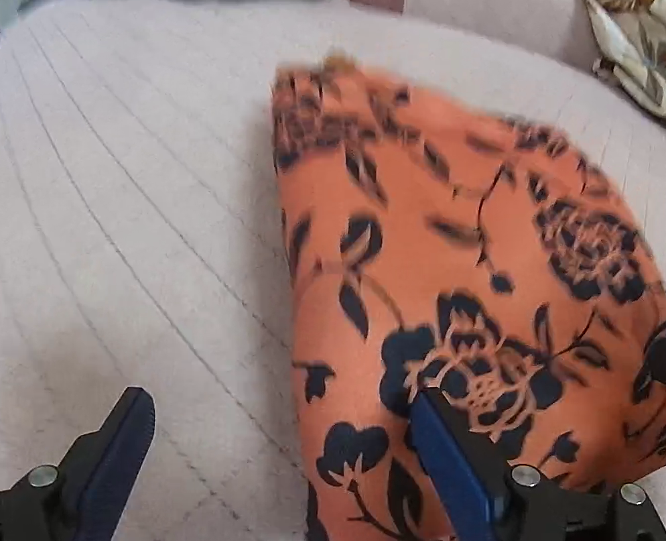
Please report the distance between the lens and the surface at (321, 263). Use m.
0.161 metres.
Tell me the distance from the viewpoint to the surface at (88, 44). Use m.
0.382 metres.
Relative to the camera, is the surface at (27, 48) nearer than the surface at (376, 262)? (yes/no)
No.
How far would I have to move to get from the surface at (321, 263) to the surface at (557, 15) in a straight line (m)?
0.674 metres.
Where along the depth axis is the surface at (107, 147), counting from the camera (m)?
0.271 metres.
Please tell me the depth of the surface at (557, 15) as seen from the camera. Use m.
0.515 metres.
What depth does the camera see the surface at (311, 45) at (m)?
0.403 metres.
